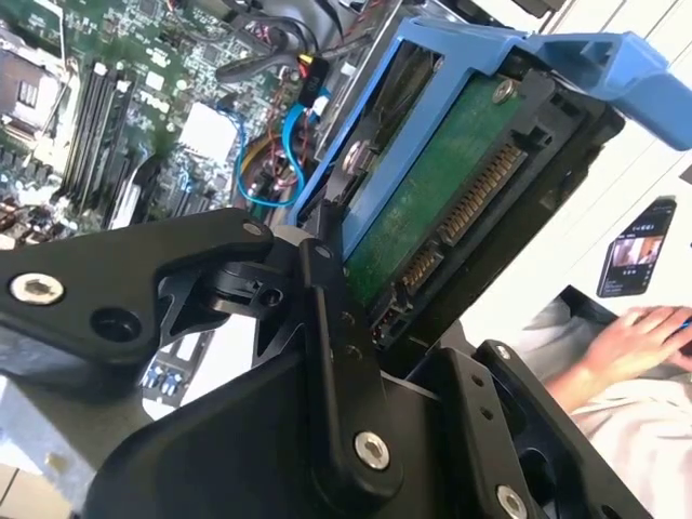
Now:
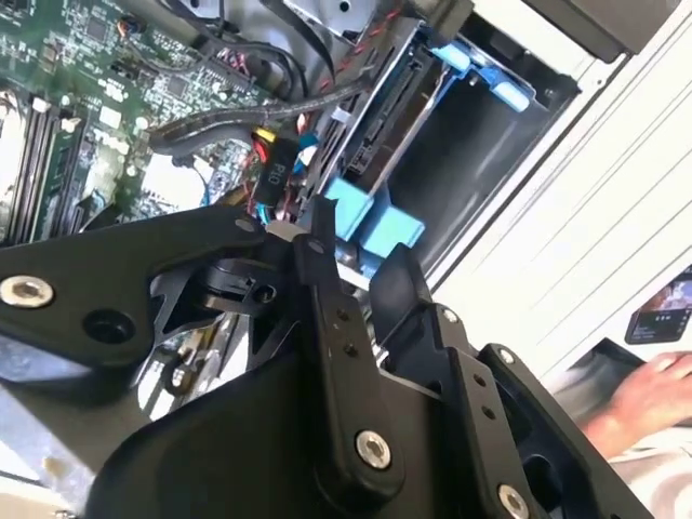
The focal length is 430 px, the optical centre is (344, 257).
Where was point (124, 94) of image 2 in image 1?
[167, 61]
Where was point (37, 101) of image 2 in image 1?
[98, 65]
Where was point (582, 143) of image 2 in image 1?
hidden
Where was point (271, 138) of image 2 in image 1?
[310, 60]
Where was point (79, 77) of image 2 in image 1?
[131, 46]
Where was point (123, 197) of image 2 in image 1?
[163, 149]
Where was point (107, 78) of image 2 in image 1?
[154, 47]
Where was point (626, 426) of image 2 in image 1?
[597, 376]
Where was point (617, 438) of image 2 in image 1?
[589, 386]
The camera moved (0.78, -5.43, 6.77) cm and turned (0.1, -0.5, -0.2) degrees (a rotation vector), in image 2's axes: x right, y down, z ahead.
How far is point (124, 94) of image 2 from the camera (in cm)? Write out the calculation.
In image 1: (167, 61)
Lens distortion: small
With the camera's turn undone = (167, 61) rotated by (-0.1, 0.5, 0.2) degrees = (172, 62)
Parallax in x = 172 - 124 = 48 px
Pixels from centre = 172 - 344 = -172 px
Depth = (focal length * move right - pixels from centre * move ahead) / parallax = (430 * 0.78 - (-172) * 6.77) / 48 = (335.4 - (-1164.44)) / 48 = 1499.84 / 48 = 31.2 cm
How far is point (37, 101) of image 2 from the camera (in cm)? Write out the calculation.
In image 1: (98, 65)
Lens distortion: small
With the camera's turn undone = (98, 65) rotated by (-0.1, 0.5, 0.2) degrees = (104, 66)
Parallax in x = 104 - 37 = 67 px
Pixels from centre = 104 - 344 = -240 px
Depth = (focal length * move right - pixels from centre * move ahead) / parallax = (430 * 0.78 - (-240) * 6.77) / 67 = (335.4 - (-1624.8)) / 67 = 1960.2 / 67 = 29.3 cm
